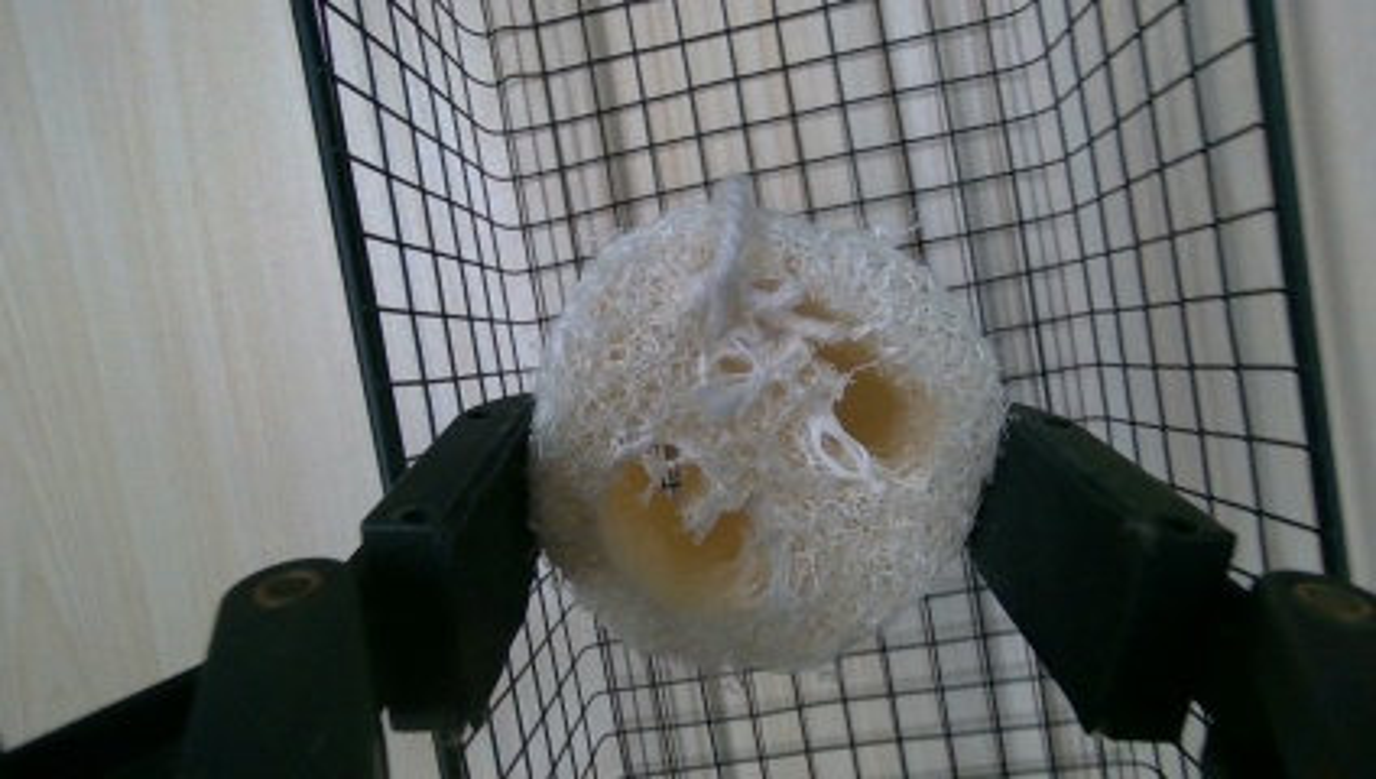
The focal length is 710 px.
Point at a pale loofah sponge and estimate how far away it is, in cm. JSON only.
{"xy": [770, 394], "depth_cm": 7.1}
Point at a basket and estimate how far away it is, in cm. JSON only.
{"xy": [1049, 137], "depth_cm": 17.9}
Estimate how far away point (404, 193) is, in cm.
19.8
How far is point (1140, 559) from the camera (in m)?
0.06
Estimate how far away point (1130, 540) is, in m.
0.07
